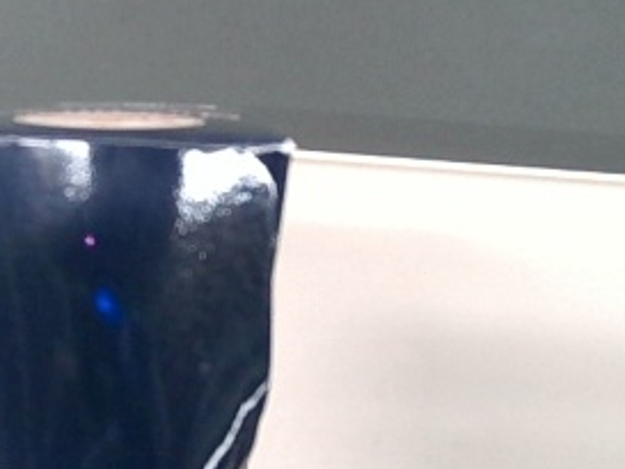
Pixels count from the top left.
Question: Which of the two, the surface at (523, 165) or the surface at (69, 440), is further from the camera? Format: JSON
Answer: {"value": "surface at (523, 165)"}

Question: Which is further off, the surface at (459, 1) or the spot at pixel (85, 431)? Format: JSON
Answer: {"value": "surface at (459, 1)"}

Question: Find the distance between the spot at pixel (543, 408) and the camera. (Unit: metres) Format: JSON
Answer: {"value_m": 0.464}

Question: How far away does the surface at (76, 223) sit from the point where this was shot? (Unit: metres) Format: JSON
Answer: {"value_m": 0.094}

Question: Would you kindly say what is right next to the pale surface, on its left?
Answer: A dark, shiny roll

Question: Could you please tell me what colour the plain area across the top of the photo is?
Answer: Dark grey

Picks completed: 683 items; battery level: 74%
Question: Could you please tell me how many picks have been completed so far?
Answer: So far, 683 items have been picked.

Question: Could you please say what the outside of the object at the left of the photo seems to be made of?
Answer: It seems to be made of glossy plastic film.

